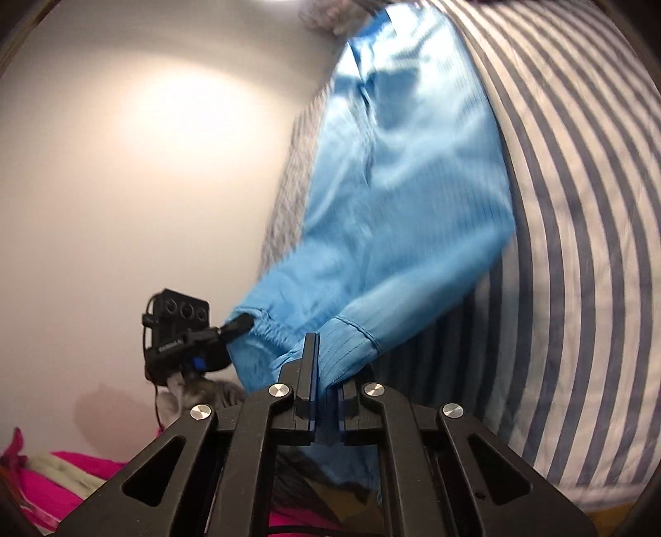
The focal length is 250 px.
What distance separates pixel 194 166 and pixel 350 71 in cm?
44.3

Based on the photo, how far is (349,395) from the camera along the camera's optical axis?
0.081 m

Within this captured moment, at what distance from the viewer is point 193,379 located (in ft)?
0.787

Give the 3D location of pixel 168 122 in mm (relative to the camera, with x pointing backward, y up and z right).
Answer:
(-511, 419, -434)

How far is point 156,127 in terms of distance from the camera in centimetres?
49.2

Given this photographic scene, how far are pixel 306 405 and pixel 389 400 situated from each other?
2.7cm

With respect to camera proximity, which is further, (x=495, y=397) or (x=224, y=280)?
(x=224, y=280)

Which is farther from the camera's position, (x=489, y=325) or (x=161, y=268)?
(x=161, y=268)

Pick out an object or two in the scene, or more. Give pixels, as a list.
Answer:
- elastic cuff (264, 326)

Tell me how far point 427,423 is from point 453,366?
0.369 feet

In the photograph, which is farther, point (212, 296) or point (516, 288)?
point (212, 296)

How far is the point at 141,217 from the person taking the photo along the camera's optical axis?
48.0 cm

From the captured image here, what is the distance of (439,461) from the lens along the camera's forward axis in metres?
0.056

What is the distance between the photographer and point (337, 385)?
3.62 inches

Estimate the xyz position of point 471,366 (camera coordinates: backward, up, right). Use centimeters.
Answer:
(-14.5, -6.4, 10.1)

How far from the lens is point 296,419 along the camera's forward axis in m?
0.071

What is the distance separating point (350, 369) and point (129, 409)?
652 millimetres

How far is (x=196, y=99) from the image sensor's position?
549mm
